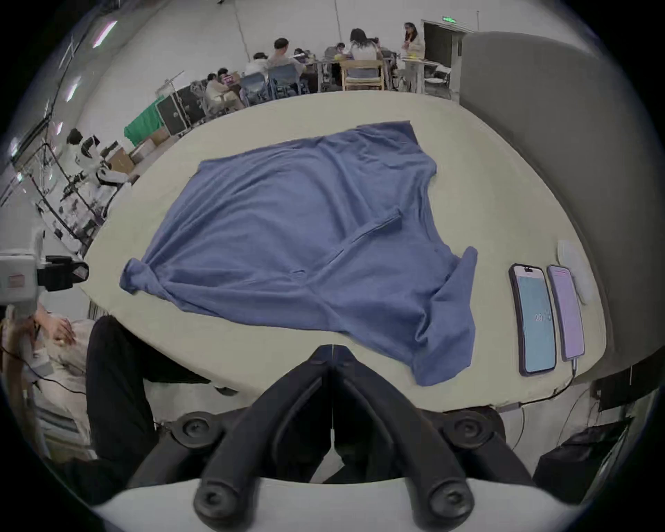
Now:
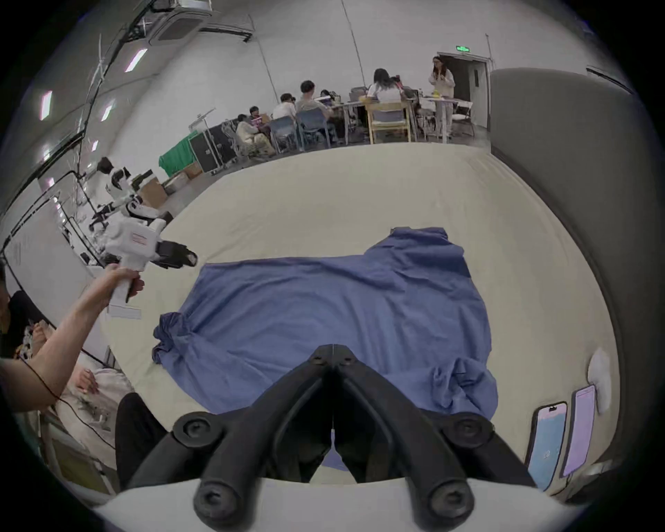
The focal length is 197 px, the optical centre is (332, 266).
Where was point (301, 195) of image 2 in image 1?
[273, 125]
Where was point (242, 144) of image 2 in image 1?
[211, 103]
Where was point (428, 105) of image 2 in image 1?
[404, 65]
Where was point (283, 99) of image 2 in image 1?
[255, 57]
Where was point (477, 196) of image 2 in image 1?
[436, 124]
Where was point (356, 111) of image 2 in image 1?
[331, 68]
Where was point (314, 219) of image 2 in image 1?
[285, 137]
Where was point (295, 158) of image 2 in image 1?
[267, 103]
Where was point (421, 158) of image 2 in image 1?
[388, 100]
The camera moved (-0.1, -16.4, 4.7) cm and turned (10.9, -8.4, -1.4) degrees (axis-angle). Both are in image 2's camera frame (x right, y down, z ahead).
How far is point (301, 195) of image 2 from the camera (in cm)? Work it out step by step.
Same point in image 1: (273, 125)
Lens distortion: too large to triangulate
Depth ≈ 69.9 cm
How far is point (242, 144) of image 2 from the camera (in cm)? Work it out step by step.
Same point in image 1: (211, 103)
Lens distortion: too large to triangulate
Depth ≈ 303.1 cm
